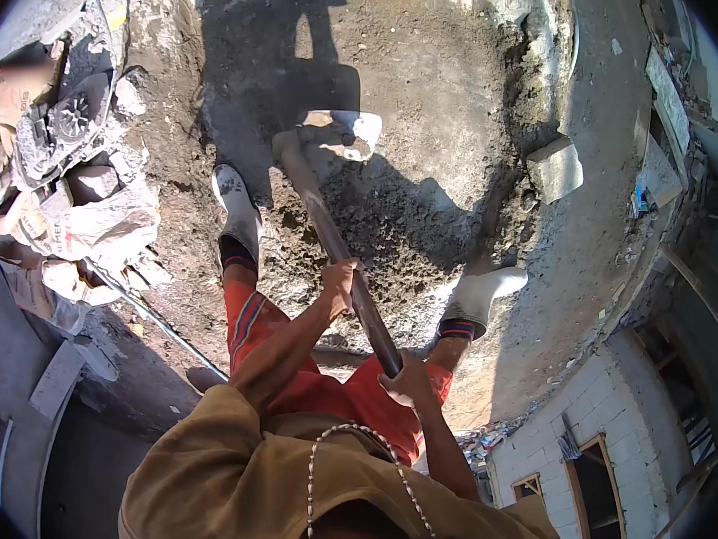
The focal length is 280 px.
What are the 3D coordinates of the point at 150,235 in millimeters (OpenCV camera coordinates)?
(-644, -103, 673)

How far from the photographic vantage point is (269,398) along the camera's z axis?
0.341m

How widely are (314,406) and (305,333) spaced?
21.1 centimetres

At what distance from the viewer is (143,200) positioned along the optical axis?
614 mm

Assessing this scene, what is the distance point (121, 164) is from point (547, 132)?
4.272ft

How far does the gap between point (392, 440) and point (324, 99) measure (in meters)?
0.867

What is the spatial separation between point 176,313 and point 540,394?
2945 mm

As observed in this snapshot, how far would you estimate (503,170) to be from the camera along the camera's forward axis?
78.8 cm

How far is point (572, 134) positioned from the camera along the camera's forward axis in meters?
0.740

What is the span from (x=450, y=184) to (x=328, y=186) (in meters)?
0.410

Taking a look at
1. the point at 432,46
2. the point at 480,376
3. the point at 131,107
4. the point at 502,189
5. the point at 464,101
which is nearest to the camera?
the point at 131,107

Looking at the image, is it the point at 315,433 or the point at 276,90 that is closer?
the point at 315,433

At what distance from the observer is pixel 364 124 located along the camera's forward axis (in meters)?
0.595

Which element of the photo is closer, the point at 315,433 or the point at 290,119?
the point at 315,433

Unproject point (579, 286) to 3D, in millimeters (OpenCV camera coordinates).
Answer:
(1322, 107, 1268)

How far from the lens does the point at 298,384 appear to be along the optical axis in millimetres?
508

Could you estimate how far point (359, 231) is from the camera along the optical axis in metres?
0.845

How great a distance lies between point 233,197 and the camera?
0.744 metres

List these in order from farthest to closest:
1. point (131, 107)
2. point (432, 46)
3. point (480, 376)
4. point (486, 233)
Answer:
point (480, 376), point (486, 233), point (432, 46), point (131, 107)

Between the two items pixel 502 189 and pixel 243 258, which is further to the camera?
pixel 502 189

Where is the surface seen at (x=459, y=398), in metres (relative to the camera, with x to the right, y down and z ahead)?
(0.768, 0.977, 1.848)

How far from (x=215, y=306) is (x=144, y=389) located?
1314 millimetres

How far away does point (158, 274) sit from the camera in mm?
773
